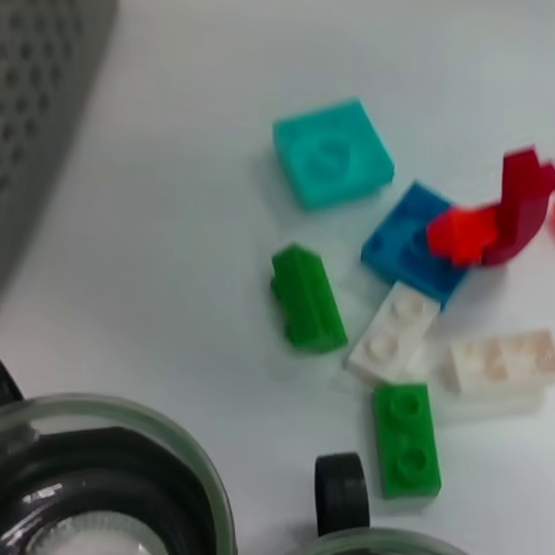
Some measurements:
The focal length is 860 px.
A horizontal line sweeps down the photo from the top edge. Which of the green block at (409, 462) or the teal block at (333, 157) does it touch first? the teal block
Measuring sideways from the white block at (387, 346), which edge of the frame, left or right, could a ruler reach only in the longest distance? left
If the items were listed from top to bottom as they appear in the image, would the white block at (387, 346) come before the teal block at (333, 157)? no
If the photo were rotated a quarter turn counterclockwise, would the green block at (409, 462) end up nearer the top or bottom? top
